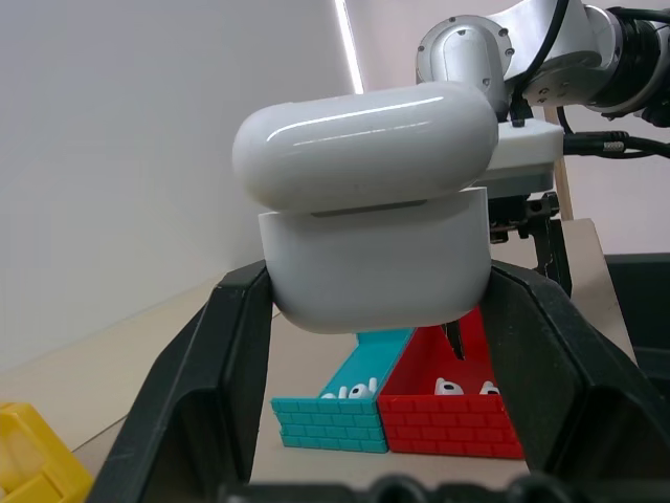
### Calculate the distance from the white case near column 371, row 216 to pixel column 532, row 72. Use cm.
About 22.1 centimeters.

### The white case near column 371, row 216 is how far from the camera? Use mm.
About 84 millimeters.

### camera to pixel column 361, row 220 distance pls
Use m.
About 0.085 meters.

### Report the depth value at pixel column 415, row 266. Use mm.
About 86 millimeters.

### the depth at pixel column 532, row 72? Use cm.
About 24.6 centimeters.

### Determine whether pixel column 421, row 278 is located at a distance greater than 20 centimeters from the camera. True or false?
False.

